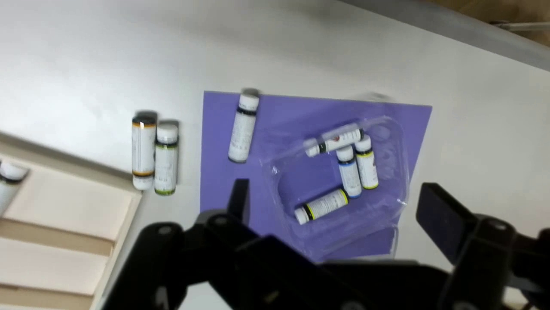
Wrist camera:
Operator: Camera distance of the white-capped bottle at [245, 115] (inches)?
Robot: Around 14.4 inches
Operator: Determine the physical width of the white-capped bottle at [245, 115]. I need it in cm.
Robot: Around 2.4 centimetres
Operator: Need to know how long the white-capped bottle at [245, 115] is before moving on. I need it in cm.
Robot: Around 9.2 centimetres
